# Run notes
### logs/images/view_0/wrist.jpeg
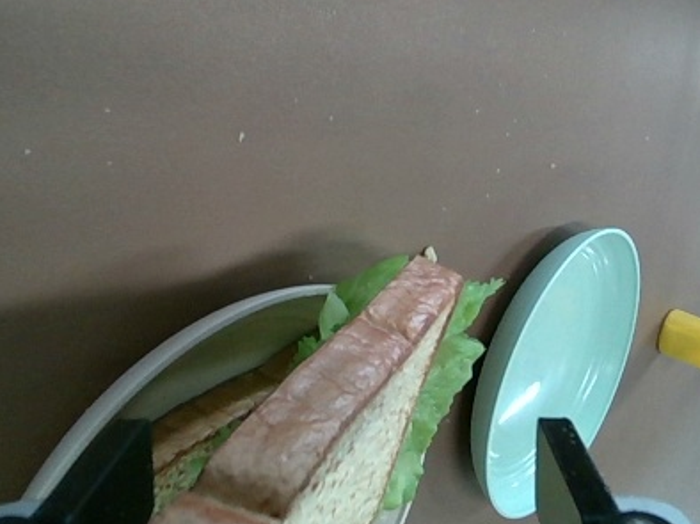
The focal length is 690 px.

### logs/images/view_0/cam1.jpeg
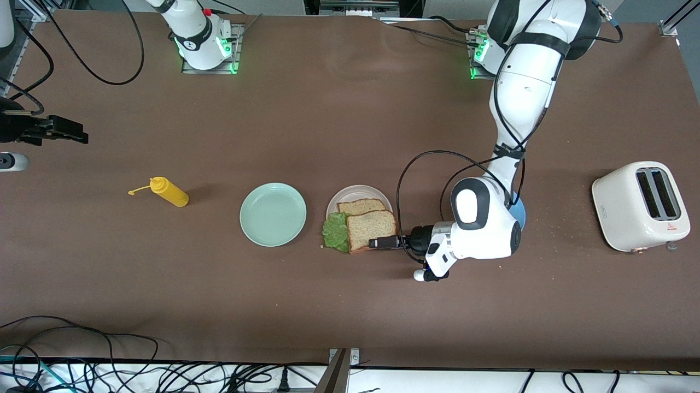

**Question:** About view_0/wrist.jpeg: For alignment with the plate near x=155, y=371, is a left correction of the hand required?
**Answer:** Yes

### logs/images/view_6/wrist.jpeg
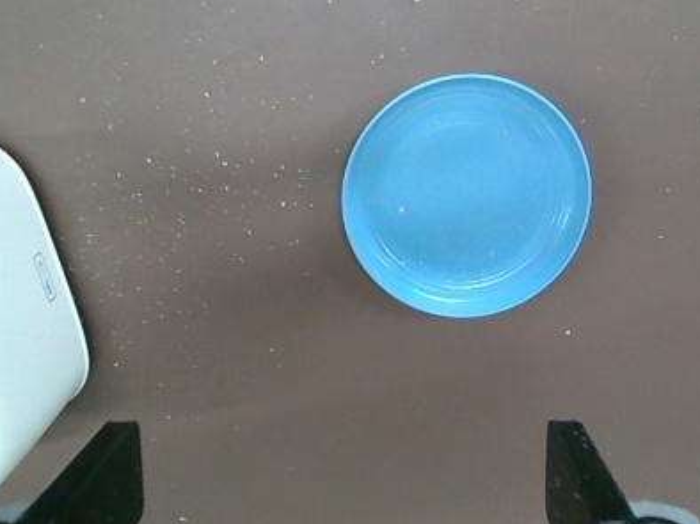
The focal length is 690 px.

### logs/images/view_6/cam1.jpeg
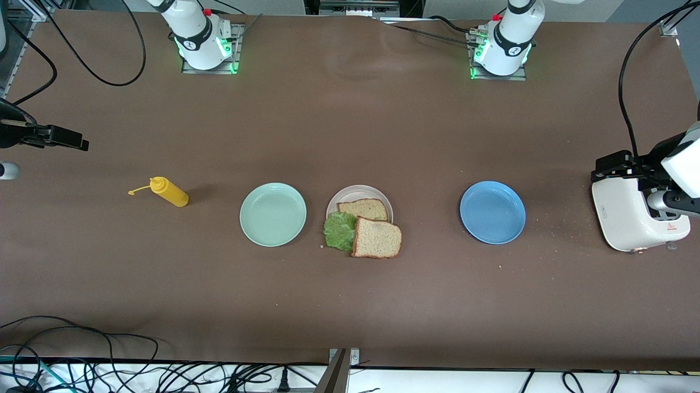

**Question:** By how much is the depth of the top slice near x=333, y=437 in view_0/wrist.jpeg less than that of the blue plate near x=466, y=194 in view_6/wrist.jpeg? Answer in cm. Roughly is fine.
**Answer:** 40 cm

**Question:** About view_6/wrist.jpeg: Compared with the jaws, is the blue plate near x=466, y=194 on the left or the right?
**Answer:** Right

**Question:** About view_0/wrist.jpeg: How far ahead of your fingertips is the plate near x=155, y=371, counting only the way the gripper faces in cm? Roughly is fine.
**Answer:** ~5 cm

